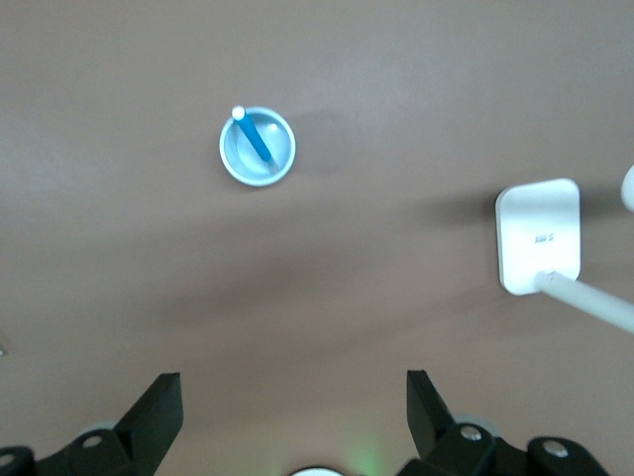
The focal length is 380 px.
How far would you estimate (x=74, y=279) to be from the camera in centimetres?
58.9

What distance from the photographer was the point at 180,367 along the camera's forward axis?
24.62 inches

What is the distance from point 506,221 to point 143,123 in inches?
21.41

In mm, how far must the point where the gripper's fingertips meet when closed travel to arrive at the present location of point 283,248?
425

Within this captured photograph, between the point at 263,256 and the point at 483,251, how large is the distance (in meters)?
0.34

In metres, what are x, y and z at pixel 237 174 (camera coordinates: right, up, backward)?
(-0.100, 0.080, -0.467)

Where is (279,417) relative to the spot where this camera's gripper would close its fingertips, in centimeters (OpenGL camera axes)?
(-5.7, -24.4, -48.6)

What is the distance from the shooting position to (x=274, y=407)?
64.5cm

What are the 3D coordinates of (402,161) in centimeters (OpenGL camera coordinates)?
(12.1, 11.4, -55.7)

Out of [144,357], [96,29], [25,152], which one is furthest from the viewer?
[144,357]

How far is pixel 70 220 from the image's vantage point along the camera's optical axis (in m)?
0.57

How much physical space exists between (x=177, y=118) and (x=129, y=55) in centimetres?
10.3

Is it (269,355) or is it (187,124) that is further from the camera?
(269,355)

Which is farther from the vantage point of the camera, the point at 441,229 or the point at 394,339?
the point at 394,339

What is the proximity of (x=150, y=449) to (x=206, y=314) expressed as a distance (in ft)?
1.65

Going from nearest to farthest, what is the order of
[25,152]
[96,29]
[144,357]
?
[96,29] → [25,152] → [144,357]

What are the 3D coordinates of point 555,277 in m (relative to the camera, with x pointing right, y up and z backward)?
(0.341, -0.054, -0.549)

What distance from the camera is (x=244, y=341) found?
24.29 inches

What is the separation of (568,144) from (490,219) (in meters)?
0.15

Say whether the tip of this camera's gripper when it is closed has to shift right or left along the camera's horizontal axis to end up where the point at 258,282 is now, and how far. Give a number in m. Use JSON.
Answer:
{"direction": "left", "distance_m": 0.084}

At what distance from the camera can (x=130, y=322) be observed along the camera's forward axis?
1.990 ft

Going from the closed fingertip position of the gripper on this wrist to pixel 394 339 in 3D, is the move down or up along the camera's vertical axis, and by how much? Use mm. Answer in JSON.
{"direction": "down", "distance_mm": 102}

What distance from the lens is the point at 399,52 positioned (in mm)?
524

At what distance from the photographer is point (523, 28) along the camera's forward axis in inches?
20.44

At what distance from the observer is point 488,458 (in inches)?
3.75

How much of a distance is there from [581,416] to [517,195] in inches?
16.53
